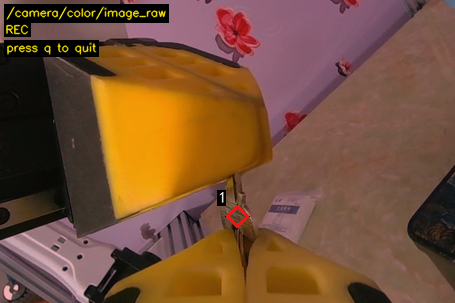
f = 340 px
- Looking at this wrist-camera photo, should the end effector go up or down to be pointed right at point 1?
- Up.
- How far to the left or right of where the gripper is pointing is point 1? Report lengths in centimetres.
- Left: 0.2 centimeters.
